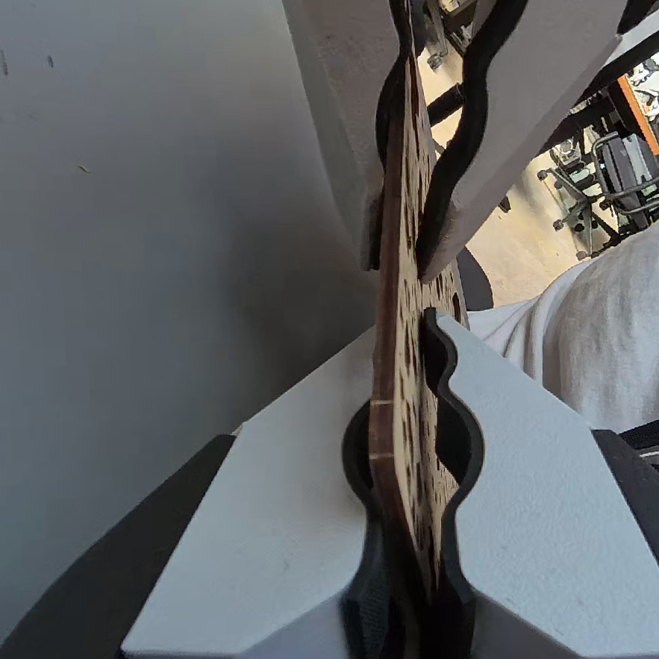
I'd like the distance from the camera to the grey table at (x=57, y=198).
It's roughly 153 millimeters from the lens.
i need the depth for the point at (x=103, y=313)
Close to 149 millimeters.
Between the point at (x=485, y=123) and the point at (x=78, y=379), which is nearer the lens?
The point at (x=485, y=123).
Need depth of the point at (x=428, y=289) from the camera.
Roughly 147 millimeters from the viewpoint.
